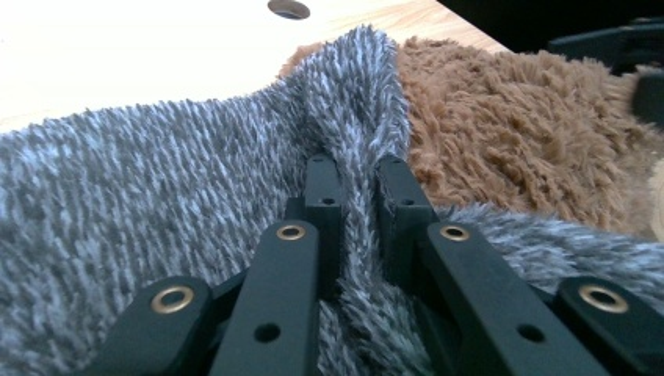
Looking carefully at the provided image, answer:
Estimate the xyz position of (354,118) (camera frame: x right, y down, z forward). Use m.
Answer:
(0.008, -0.026, 0.124)

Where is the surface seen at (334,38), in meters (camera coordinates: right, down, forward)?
(0.002, -0.164, 0.371)

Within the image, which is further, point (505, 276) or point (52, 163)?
point (52, 163)

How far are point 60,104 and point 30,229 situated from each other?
15.9 cm

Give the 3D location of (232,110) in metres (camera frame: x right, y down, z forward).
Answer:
(-0.050, -0.039, 0.169)

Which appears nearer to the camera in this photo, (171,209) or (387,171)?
(387,171)

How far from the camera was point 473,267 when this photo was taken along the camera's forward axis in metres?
0.066

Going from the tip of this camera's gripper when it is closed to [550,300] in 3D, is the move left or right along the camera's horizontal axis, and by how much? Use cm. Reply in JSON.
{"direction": "right", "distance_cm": 3.8}

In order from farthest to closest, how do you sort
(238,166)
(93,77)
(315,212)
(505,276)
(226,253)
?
(93,77), (238,166), (226,253), (315,212), (505,276)

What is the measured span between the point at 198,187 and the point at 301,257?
9.3 cm

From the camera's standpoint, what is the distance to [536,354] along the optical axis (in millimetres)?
47

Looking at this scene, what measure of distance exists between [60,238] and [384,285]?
111 mm

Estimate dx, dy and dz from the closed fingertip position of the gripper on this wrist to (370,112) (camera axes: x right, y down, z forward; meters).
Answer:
(0.009, -0.023, 0.016)

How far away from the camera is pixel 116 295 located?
110 mm

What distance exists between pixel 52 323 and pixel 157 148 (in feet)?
0.261

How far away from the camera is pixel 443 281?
67 mm

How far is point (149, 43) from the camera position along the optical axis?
0.293 metres

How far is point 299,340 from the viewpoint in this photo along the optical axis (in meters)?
0.050

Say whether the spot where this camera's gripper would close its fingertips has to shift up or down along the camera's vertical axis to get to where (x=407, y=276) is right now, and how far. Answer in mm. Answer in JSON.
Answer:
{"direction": "down", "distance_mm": 27}

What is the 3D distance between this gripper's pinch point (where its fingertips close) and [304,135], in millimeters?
44

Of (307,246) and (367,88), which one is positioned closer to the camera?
(307,246)

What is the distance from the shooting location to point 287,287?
0.061m

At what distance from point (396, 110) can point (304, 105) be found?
1.60 inches

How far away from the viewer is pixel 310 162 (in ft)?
0.356

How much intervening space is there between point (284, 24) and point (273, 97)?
0.788 feet

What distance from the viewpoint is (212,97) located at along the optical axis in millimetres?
269

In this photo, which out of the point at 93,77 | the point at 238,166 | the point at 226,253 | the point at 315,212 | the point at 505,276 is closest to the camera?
the point at 505,276
